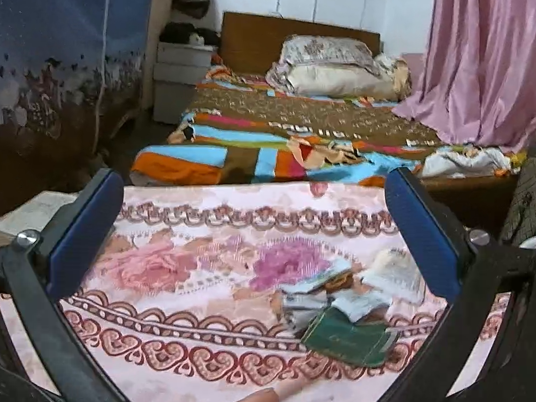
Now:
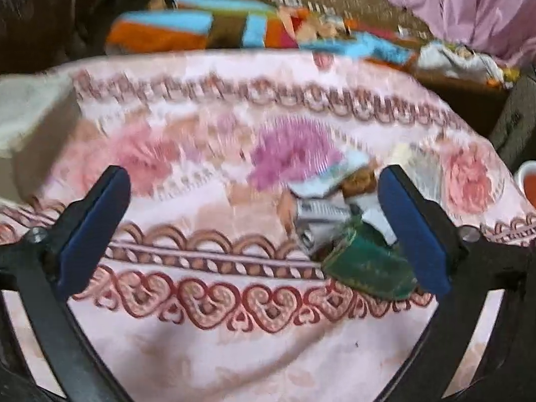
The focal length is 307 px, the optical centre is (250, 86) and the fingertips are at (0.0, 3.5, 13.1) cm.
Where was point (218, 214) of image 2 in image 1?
[224, 305]
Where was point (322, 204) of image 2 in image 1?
[304, 297]
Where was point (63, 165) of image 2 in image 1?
[102, 266]
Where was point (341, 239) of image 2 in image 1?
[314, 319]
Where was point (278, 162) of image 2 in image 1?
[275, 271]
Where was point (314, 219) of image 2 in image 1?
[296, 307]
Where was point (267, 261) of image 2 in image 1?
[260, 338]
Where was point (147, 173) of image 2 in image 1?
[170, 276]
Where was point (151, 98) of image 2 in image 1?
[173, 221]
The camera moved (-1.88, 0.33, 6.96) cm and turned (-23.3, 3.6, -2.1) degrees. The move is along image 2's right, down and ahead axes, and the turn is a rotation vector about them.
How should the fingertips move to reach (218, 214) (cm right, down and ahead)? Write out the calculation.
In image 1: (224, 305)
Lens distortion: too large to triangulate
Depth by eye: about 16.6 cm
Right of the camera: about -1.8 cm
Down from the camera: about 7.4 cm
Offset = (right, down, depth) - fingertips = (-1.8, 7.4, 16.6) - (0.0, 3.5, 13.1) = (-1.8, 3.9, 3.5) cm
Between the fingers? no
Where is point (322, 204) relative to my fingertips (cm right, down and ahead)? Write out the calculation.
In image 1: (304, 297)
Lens distortion: too large to triangulate
Depth by eye: about 16.1 cm
Right of the camera: about 4.1 cm
Down from the camera: about 6.7 cm
Offset = (right, down, depth) - fingertips = (4.1, 6.7, 16.1) - (0.0, 3.5, 13.1) = (4.1, 3.2, 3.0) cm
Between the fingers? no
